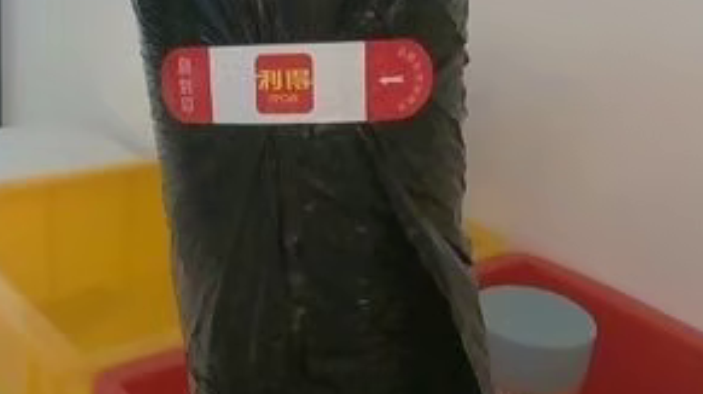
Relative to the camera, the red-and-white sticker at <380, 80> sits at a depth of 0.114 meters.
